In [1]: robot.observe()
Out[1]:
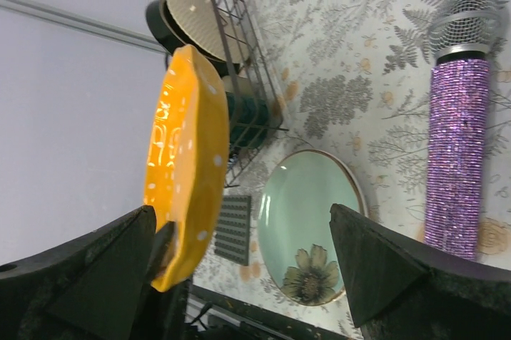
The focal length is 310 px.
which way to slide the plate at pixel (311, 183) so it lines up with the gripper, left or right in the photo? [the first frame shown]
Left
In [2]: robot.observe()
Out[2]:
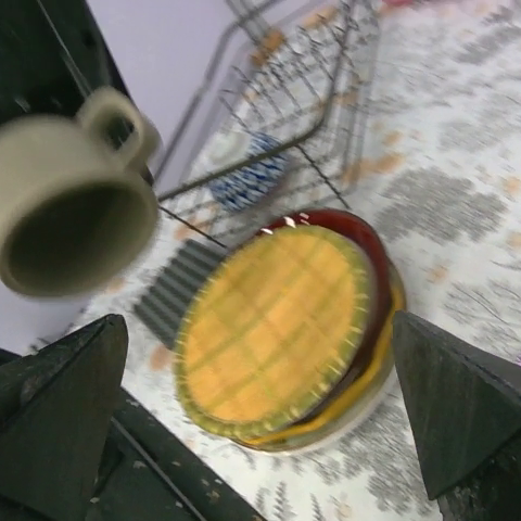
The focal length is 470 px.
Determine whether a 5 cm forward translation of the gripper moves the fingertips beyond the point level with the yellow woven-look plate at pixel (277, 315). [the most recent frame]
No
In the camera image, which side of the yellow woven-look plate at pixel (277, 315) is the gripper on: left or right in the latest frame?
Left
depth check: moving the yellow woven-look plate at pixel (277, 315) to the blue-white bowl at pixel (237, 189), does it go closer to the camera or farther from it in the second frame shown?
Farther
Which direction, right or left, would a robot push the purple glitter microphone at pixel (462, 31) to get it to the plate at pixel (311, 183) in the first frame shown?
Left
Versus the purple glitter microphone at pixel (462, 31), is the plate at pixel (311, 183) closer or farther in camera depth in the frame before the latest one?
Farther
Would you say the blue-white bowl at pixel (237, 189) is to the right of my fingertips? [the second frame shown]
No
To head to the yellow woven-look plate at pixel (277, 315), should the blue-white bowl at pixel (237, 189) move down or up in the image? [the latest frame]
Down
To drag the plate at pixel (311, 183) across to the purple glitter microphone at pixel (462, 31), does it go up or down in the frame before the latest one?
Up
